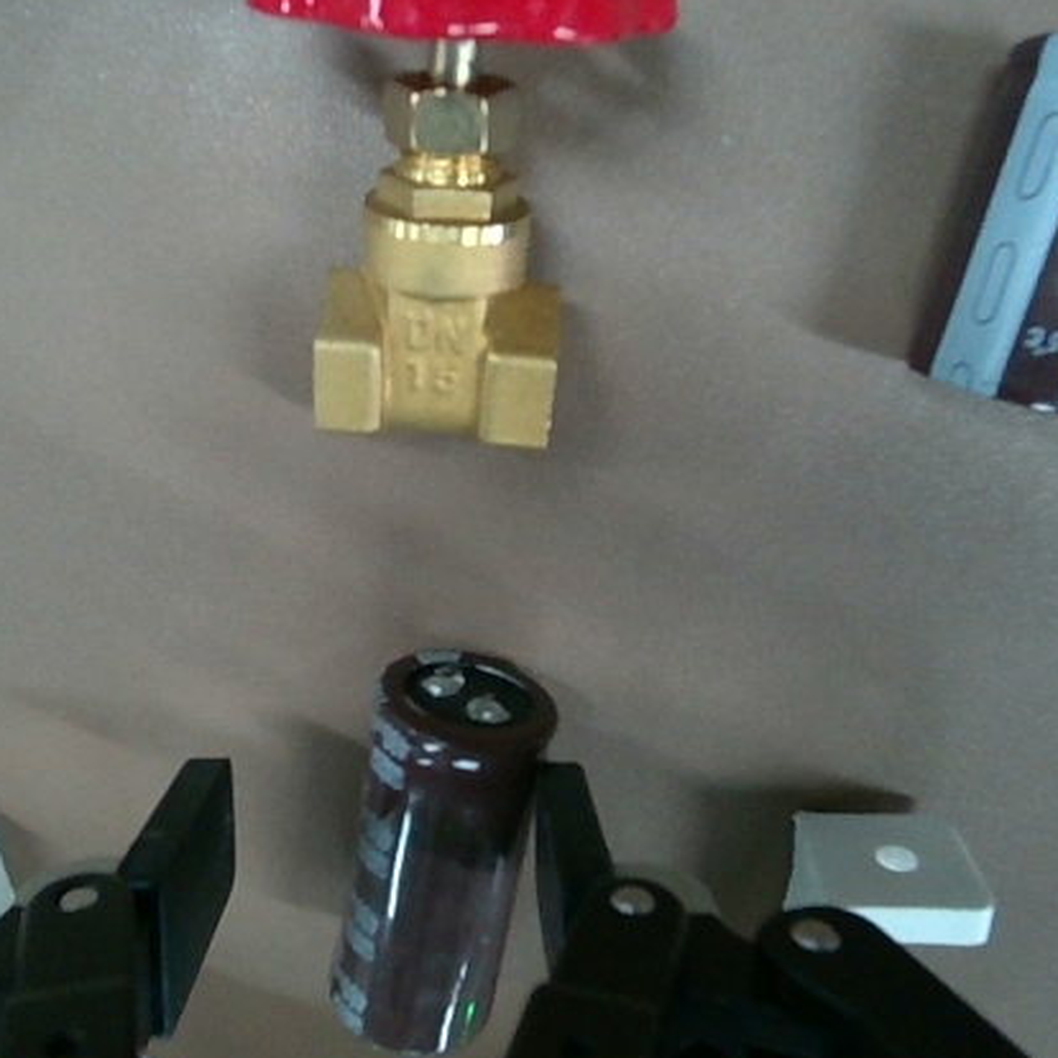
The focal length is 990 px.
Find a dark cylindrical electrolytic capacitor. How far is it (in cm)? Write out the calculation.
Location: (461, 719)
Opposite edges: (361, 840), (520, 865)
Apparent size = sqrt((520 - 361)^2 + (865 - 840)^2) = 161 px
Physical size ≈ 2.6 cm
Depth = focal length * physical size / apparent size = 990 * 2.6 / 161 = 16.0 cm
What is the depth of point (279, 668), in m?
0.178
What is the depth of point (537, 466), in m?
0.164
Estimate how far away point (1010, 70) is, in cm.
13.5
